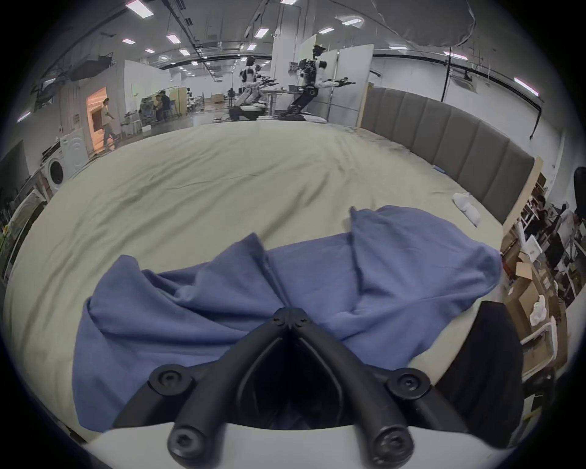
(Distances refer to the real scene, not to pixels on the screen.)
As the crow flies, pixel (324, 318) to pixel (283, 294) is 4.2 cm.
Of the two, pixel (367, 187) and pixel (324, 318), the one nearest the camera is pixel (324, 318).
The camera is separated from pixel (436, 186) by 41.4 cm.
Seen from the camera, pixel (283, 294) lies at a depth of 14.5 cm.
